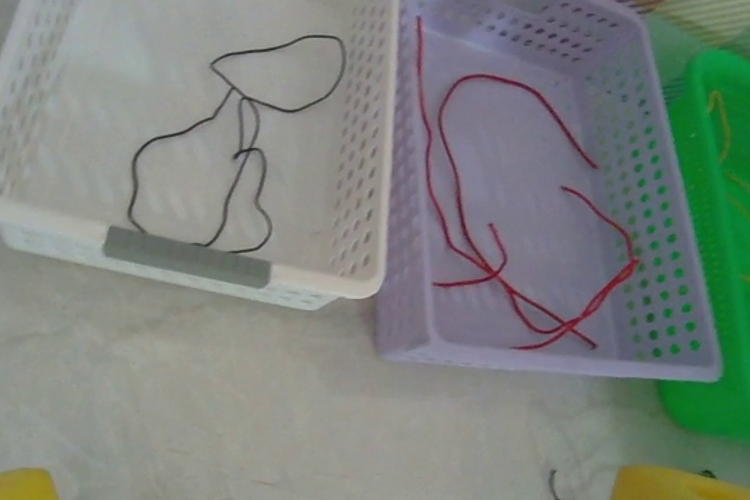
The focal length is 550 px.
Which vertical rule-of-thirds line is the green basket at pixel 742,402 nearer to: left or right?
1: right 2: left

1

Of the two upright gridlines in a rule-of-thirds overlay, which one, right or left, is more distant from the white basket at pixel 118,32?
1: right 2: left

1

Would tapping the white basket at pixel 118,32 from the left move it closer to the middle of the image?
1: no 2: yes

2

